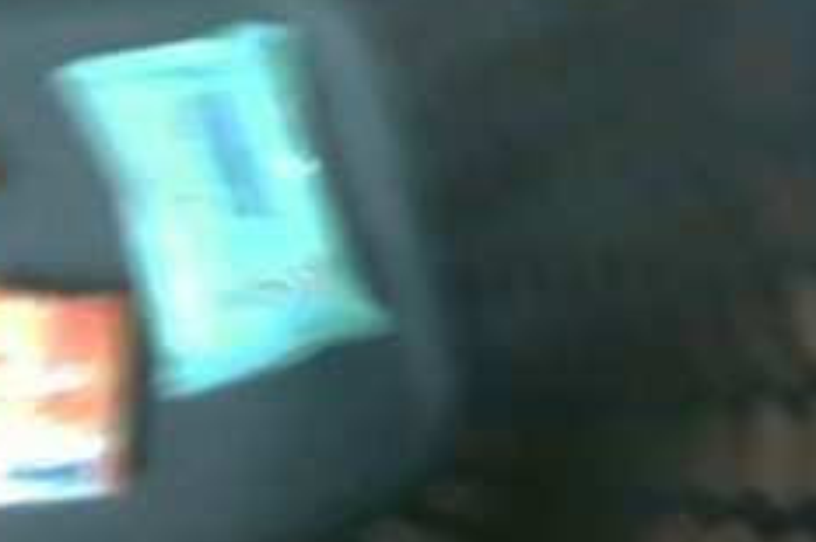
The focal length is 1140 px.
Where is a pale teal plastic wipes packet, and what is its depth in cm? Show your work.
Pixel: (187, 106)
Endpoints: (168, 45), (275, 364)
Apparent size = sqrt((275 - 168)**2 + (364 - 45)**2) = 336 px
True size ~ 12.9 cm
Depth = focal length * true size / apparent size = 1140 * 12.9 / 336 = 43.8 cm
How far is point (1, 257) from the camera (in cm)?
41.1
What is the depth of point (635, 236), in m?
0.361
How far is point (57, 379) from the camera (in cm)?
38.6
